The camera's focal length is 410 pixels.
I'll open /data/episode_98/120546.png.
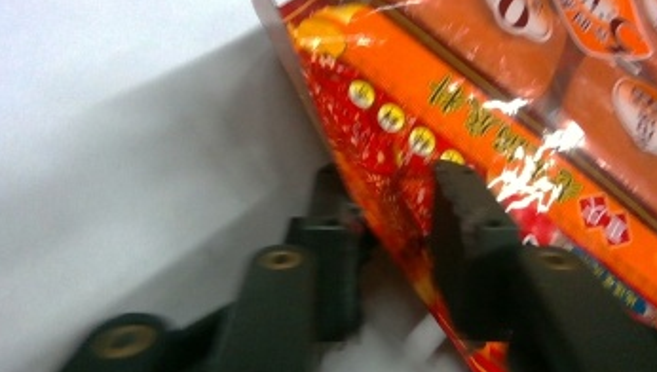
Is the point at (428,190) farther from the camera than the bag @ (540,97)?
no
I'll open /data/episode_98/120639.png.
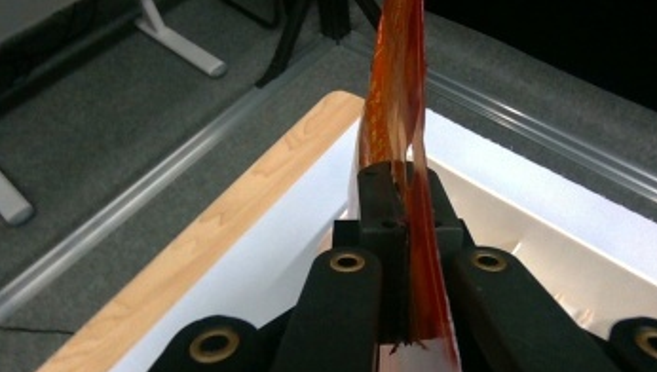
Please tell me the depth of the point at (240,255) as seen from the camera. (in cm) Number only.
41.3
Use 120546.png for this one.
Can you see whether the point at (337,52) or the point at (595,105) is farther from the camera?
point at (595,105)
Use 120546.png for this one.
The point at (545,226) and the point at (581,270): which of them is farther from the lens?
point at (545,226)
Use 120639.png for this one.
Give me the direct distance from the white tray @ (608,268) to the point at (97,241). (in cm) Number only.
122.8
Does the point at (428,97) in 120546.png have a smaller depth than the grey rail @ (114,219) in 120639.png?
yes
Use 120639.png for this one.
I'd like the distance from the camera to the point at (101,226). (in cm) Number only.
119.9
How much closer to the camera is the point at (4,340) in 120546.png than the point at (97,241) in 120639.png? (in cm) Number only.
107.8
